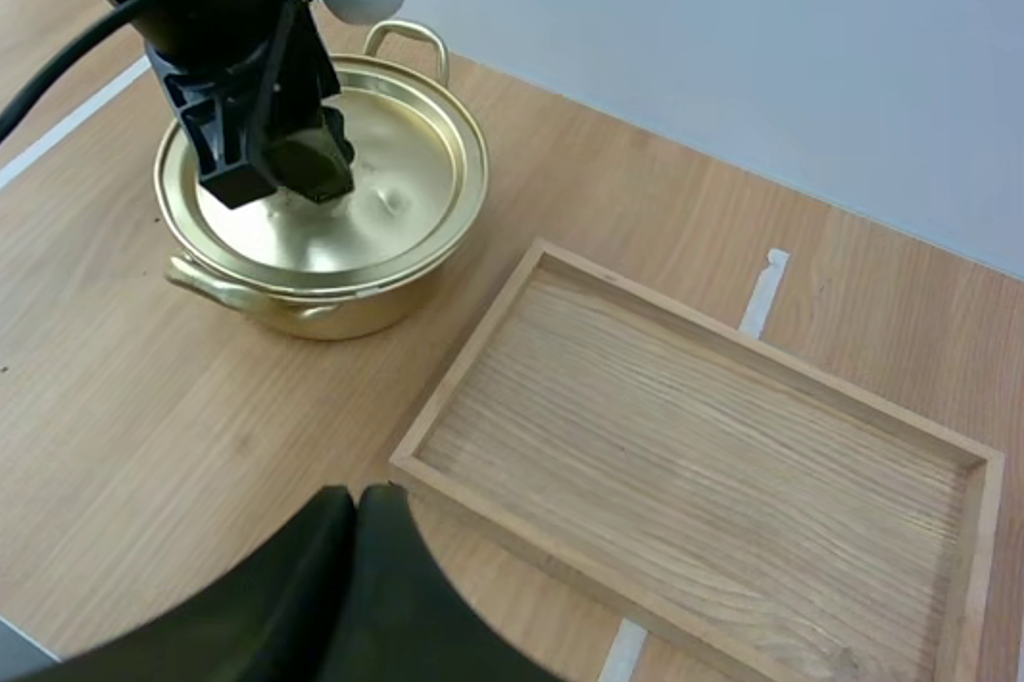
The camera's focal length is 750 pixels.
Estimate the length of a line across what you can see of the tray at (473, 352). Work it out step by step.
Actual span ≈ 26.0 cm
Opposite edges: (470, 338), (978, 630)
Span in pixels = sqrt((978 - 470)^2 + (630 - 338)^2) = 586 px
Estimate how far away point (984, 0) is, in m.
0.360
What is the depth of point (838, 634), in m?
0.329
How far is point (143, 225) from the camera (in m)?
0.449
